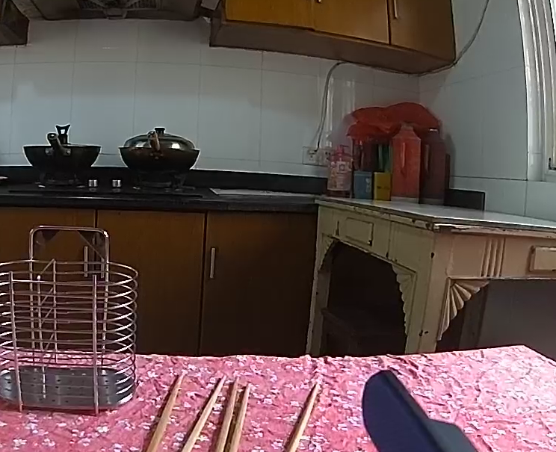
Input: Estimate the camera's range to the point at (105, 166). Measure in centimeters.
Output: I'd estimate 193.5 centimeters.
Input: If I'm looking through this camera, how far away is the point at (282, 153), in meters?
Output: It's about 2.165 meters away.
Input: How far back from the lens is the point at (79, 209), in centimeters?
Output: 142.3 centimeters, roughly.
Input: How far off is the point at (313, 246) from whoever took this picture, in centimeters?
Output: It's 165.2 centimeters away.
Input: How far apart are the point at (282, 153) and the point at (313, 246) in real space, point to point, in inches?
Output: It comes to 26.3 inches.
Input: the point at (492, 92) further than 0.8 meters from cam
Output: Yes.
